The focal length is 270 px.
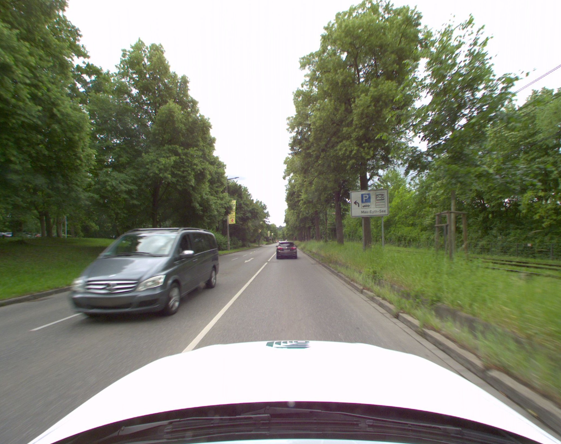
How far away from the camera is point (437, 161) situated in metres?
6.17

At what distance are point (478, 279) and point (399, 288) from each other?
1513 mm

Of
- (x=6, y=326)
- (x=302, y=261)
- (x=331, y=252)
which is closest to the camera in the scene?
(x=6, y=326)

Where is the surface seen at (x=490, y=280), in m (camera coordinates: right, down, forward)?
(3.70, 1.01, 4.56)

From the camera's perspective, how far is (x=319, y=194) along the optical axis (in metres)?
30.2

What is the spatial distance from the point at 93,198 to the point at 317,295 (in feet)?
53.9

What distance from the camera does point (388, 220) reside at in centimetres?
5266

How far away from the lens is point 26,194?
1228cm

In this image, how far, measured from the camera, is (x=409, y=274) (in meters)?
5.89

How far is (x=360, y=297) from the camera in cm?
687

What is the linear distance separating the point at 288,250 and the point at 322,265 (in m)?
5.91

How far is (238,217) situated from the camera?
45759 millimetres

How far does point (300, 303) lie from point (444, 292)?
302 cm

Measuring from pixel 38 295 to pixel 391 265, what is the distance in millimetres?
10883

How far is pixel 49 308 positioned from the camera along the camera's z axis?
6672 mm

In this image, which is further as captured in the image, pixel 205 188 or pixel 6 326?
pixel 205 188

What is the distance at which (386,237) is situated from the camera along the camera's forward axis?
48.5m

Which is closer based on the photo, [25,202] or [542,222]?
[25,202]

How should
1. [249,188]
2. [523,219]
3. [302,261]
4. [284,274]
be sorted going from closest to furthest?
[284,274], [302,261], [523,219], [249,188]

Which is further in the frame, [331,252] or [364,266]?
[331,252]

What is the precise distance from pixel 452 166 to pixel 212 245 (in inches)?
297

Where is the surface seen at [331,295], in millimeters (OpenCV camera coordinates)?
(1384, 1996, 7108)

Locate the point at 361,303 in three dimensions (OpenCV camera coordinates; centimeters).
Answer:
(192, 193, 616)
